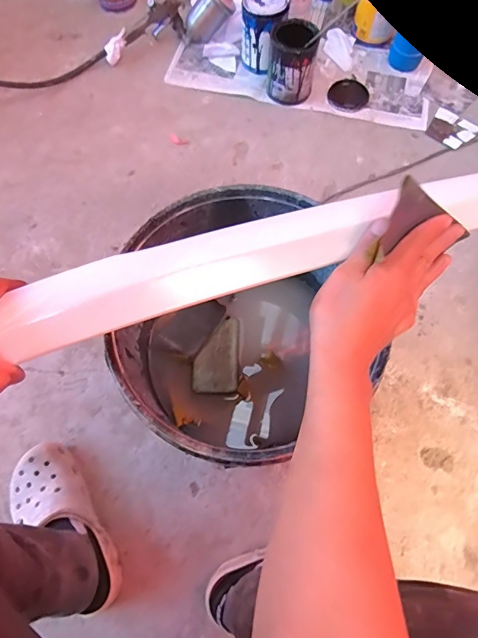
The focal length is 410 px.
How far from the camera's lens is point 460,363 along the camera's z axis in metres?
0.737

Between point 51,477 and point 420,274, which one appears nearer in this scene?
point 420,274

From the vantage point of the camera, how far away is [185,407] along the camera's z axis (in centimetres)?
54.4

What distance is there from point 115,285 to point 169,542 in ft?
1.593

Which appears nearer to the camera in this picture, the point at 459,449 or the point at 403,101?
the point at 459,449

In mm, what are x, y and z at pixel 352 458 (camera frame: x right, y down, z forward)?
(75, 93, 274)

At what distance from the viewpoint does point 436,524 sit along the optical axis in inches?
25.36

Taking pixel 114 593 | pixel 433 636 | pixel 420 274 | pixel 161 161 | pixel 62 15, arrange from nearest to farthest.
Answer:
1. pixel 433 636
2. pixel 420 274
3. pixel 114 593
4. pixel 161 161
5. pixel 62 15

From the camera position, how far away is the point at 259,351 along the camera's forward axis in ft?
1.899

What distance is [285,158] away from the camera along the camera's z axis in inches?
36.05

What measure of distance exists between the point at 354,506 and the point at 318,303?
14.8 cm

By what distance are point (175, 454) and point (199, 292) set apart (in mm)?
436

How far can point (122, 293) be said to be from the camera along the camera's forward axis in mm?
320

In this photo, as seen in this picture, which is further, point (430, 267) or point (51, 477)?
point (51, 477)

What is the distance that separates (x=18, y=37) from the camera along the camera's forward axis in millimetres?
1062

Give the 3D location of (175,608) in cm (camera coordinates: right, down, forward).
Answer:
(-9.3, 42.3, 60.6)

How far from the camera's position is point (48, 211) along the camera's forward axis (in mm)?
860

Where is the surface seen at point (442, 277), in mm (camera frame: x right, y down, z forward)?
(385, -78, 782)

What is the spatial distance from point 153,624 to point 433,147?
3.400ft

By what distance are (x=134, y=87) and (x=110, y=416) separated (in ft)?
2.547

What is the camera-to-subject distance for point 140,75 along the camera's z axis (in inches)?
40.28

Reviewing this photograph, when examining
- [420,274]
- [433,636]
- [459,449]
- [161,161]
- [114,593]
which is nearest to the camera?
[433,636]

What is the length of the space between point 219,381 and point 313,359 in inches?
9.70
